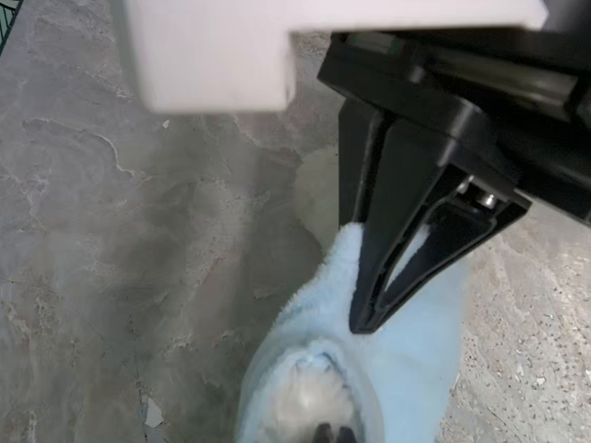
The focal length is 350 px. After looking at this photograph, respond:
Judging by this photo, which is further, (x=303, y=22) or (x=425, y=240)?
(x=425, y=240)

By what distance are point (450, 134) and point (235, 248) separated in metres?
0.241

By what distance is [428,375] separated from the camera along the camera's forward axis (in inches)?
5.66

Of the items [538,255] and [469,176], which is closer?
[469,176]

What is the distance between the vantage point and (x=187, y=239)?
12.73 inches

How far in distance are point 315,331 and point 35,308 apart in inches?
13.21

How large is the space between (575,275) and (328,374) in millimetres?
228

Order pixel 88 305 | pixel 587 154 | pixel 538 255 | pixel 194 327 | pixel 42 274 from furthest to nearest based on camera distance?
1. pixel 42 274
2. pixel 88 305
3. pixel 194 327
4. pixel 538 255
5. pixel 587 154

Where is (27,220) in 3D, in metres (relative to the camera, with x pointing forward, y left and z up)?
(0.381, 0.263, 0.000)

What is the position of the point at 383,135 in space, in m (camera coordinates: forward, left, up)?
(0.113, -0.029, 0.026)

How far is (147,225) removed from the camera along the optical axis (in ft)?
1.114

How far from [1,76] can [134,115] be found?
0.204m

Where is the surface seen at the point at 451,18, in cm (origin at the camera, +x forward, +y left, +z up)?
(7.2, -3.2, 3.9)

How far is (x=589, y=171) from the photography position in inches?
3.15

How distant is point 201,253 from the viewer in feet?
1.035

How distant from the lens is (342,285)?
0.399 feet

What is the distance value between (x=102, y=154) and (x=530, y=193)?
1.268 feet

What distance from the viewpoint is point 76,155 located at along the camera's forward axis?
0.391m

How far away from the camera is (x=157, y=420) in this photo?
11.03 inches

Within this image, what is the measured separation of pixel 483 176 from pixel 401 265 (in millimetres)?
44

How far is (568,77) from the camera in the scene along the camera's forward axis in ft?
0.241

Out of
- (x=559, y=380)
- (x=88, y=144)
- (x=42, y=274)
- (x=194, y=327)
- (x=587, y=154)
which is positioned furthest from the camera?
(x=88, y=144)

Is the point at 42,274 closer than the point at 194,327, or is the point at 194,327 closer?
the point at 194,327
